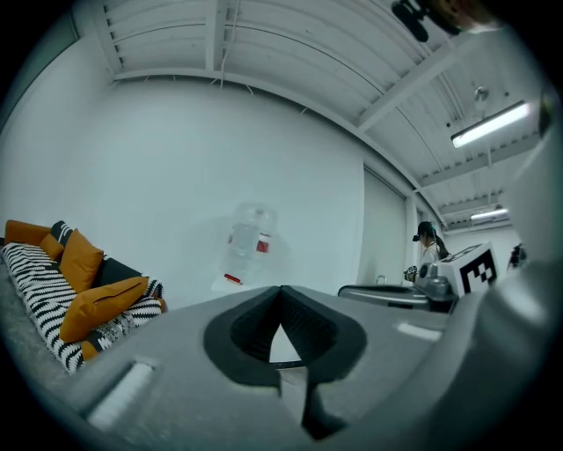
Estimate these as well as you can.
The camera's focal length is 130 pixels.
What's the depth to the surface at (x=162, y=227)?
It's about 0.76 m away.
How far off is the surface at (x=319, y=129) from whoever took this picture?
Somewhere near 1.36 m.
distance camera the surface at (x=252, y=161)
I'd estimate 1.04 m.
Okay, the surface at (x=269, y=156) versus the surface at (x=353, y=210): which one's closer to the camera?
Looks like the surface at (x=269, y=156).
